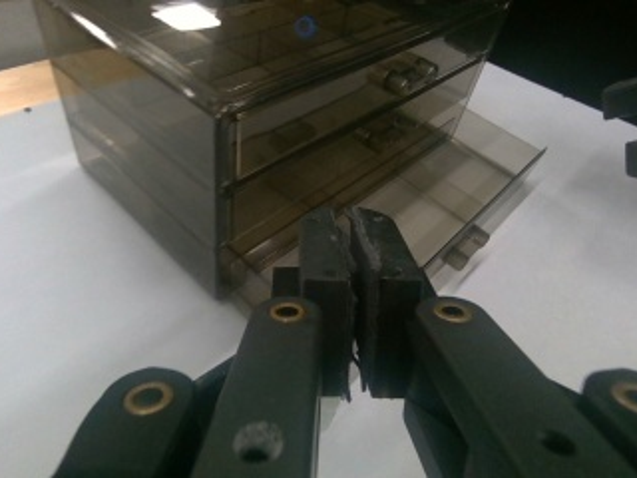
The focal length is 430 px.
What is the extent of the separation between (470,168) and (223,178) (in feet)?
0.726

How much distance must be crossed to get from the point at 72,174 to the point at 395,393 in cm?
24.6

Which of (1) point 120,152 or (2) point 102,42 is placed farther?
(1) point 120,152

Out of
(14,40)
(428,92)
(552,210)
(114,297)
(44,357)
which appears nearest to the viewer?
(44,357)

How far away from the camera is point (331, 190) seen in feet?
0.763

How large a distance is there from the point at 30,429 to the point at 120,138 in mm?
125

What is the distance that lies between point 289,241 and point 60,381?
4.89 inches

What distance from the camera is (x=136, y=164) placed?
195 mm

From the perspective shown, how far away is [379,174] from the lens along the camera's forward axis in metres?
0.288

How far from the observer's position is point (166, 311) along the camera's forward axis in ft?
0.659

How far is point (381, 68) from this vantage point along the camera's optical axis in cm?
19.8

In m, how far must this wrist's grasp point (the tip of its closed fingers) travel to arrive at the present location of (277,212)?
0.093

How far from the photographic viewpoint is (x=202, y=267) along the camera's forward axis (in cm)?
19.8

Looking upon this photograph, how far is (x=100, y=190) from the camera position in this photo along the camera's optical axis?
0.247m

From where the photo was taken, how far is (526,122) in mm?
389

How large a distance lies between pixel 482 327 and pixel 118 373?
0.160 m

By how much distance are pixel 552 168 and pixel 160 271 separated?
300mm

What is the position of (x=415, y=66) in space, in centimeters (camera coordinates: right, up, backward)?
(4.8, 8.6, -21.9)

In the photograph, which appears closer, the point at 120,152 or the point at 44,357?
the point at 44,357

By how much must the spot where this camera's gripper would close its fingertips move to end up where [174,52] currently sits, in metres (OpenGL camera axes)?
(-0.058, 0.077, -0.045)

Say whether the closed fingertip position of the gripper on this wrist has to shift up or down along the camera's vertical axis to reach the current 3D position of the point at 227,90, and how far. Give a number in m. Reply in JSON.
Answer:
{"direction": "up", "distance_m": 0.057}

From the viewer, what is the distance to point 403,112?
0.796 feet

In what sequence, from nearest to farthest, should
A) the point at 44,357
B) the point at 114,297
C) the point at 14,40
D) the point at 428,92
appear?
the point at 44,357 < the point at 114,297 < the point at 428,92 < the point at 14,40

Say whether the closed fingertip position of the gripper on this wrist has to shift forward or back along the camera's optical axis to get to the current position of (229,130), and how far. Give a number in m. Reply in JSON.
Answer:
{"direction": "forward", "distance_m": 0.029}

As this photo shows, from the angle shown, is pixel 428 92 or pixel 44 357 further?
pixel 428 92

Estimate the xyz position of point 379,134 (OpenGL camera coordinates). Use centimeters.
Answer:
(3.2, 5.6, -23.4)

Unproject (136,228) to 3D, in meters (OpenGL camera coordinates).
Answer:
(-0.100, 0.006, -0.232)
